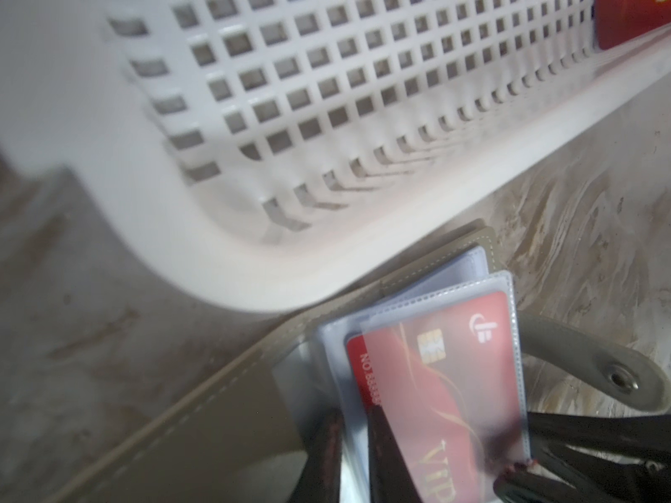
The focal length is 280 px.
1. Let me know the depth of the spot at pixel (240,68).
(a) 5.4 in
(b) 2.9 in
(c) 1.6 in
(b)
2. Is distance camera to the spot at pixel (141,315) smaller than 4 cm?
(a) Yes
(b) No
(b)
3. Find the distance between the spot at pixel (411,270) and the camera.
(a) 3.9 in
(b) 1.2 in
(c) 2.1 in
(a)
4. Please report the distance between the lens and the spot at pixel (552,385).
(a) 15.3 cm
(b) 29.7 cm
(a)
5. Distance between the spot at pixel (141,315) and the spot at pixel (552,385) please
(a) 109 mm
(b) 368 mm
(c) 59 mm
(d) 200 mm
(d)
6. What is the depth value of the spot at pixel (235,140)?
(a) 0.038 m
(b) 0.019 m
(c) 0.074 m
(c)
